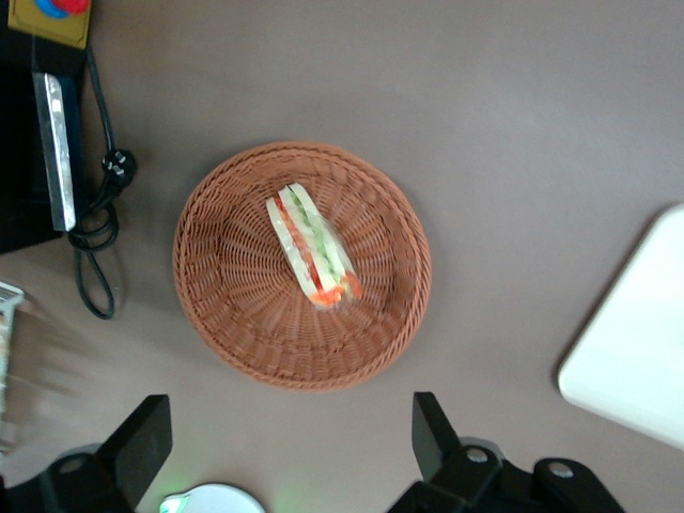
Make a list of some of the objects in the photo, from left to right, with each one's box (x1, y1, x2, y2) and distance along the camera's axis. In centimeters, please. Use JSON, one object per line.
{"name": "yellow emergency stop box", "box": [7, 0, 92, 49], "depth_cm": 42.8}
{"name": "black power cable", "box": [68, 46, 137, 320], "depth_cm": 47.9}
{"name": "brown wicker basket", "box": [173, 142, 431, 390], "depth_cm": 52.4}
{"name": "wrapped sandwich", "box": [266, 183, 362, 309], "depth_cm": 39.3}

